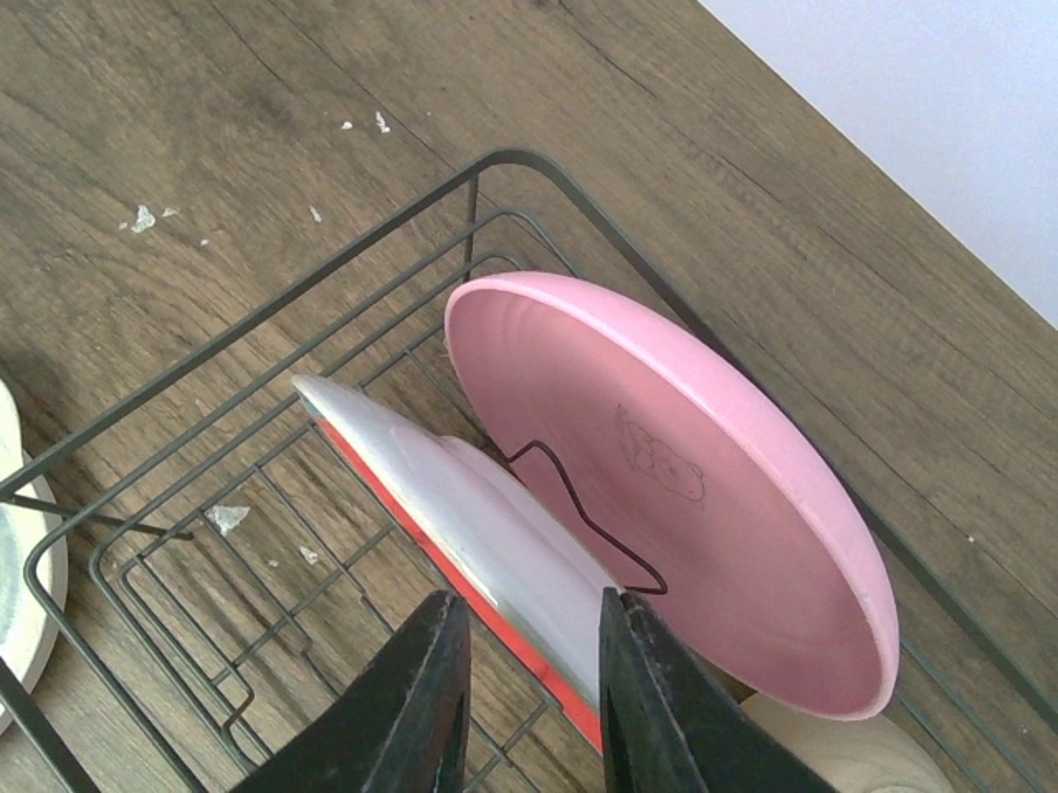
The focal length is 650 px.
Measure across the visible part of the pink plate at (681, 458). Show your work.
True size ≈ 15.9 cm
Edges: (495, 276), (891, 693)
Apparent size = √((891 - 495)² + (693 - 276)²) = 575 px
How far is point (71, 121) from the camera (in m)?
0.340
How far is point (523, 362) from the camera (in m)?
0.267
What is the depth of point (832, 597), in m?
0.205
